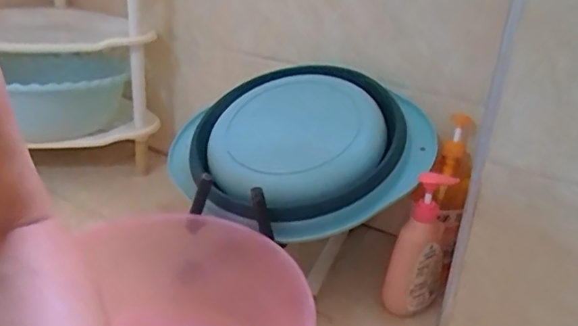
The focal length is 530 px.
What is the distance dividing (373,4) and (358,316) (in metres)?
0.501

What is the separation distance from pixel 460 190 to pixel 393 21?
290mm

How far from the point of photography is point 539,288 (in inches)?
26.73

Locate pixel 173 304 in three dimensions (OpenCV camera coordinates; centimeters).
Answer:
(-17.1, 21.0, 79.4)

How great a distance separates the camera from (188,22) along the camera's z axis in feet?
3.649

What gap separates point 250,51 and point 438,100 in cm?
37.4

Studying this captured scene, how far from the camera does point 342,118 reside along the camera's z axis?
2.693 feet

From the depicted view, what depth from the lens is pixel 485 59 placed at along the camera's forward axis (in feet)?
2.414

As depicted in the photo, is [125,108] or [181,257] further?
[125,108]

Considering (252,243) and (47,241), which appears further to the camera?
(252,243)

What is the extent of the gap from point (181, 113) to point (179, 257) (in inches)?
18.56

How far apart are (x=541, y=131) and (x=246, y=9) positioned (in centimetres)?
56.6

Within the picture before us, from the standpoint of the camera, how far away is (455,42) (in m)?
0.781

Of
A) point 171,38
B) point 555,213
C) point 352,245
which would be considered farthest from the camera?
point 171,38

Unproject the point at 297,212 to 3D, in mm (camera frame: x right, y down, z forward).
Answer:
(12, 67, 730)

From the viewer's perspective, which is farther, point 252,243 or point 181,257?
point 181,257

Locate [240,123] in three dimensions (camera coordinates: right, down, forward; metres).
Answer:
(-0.074, -0.060, 0.812)

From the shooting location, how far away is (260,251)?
2.332ft

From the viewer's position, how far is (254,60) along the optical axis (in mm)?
1039

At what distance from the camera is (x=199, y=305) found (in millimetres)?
777

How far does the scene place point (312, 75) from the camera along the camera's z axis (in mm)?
856

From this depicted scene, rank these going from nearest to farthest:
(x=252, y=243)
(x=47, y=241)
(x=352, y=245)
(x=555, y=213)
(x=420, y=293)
(x=47, y=241), (x=555, y=213), (x=252, y=243), (x=420, y=293), (x=352, y=245)

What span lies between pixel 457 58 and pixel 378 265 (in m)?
0.397
